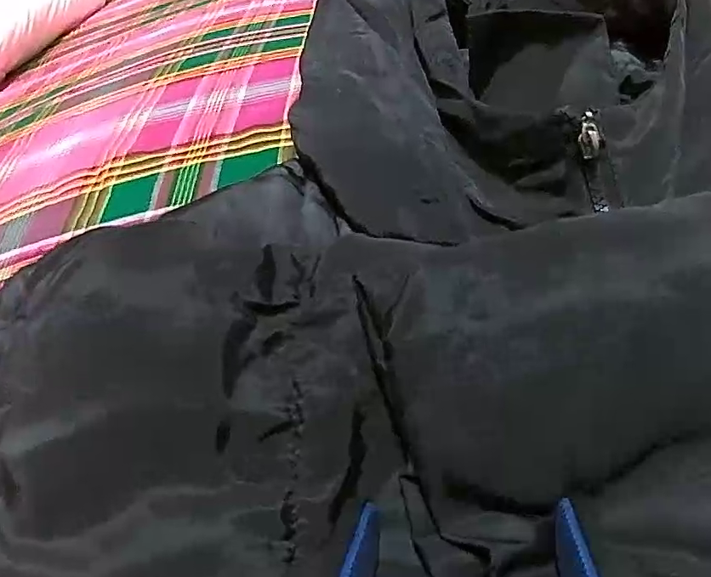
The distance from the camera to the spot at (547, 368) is 110 mm.
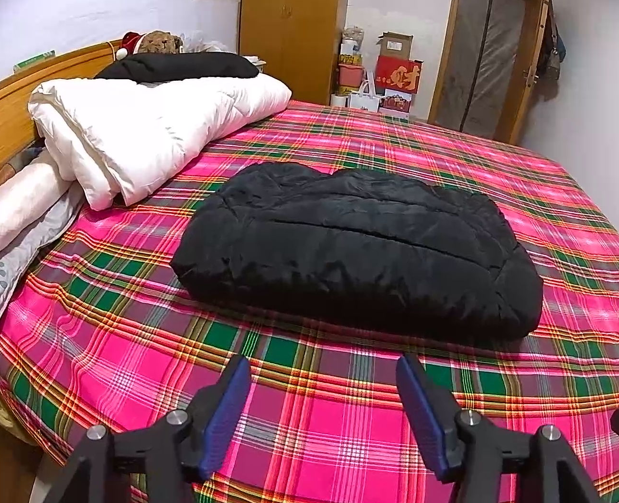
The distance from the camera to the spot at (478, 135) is 2643 mm.
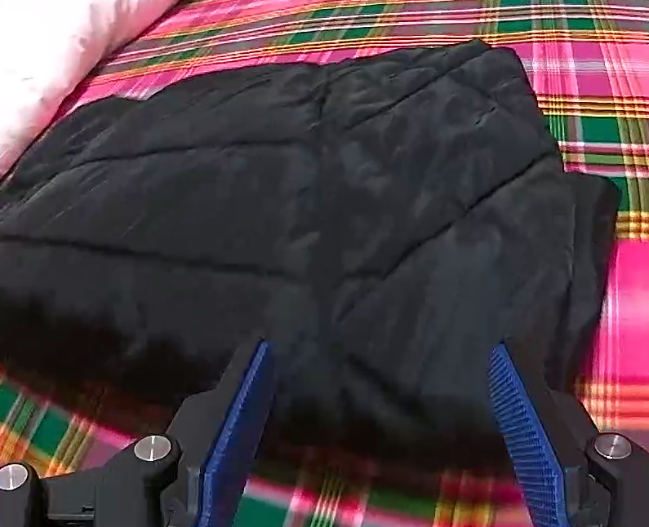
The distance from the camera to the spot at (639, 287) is 268 mm.
